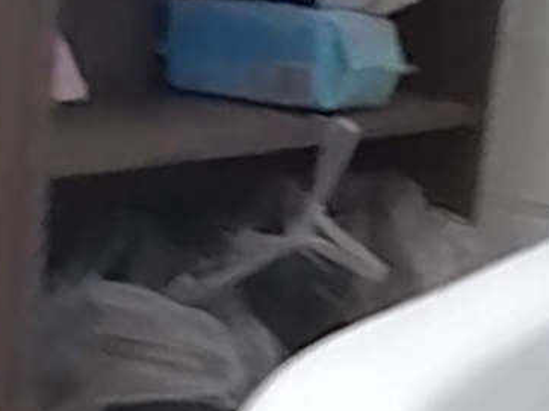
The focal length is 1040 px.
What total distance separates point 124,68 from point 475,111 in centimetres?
29.5

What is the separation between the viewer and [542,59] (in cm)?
78.3

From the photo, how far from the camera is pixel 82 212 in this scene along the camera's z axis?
0.68m

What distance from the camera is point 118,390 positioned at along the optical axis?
22.99 inches

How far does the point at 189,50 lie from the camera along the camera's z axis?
0.71m

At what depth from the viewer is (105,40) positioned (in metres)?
0.74

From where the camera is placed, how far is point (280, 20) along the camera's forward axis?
0.68m

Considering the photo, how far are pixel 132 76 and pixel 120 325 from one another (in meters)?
0.22

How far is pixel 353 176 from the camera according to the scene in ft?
2.56

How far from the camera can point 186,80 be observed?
28.37 inches

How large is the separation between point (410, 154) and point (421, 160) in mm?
10

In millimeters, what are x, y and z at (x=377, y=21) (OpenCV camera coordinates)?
(70, -125, 706)

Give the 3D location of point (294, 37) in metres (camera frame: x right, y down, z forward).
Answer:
(0.013, -0.109, 0.670)

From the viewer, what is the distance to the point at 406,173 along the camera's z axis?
2.691ft

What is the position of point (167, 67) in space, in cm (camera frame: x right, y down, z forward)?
(-7.5, -9.7, 72.6)

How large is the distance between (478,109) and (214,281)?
31.7cm

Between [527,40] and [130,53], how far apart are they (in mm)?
299

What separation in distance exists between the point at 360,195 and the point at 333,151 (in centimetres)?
12.3

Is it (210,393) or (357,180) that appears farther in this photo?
(357,180)
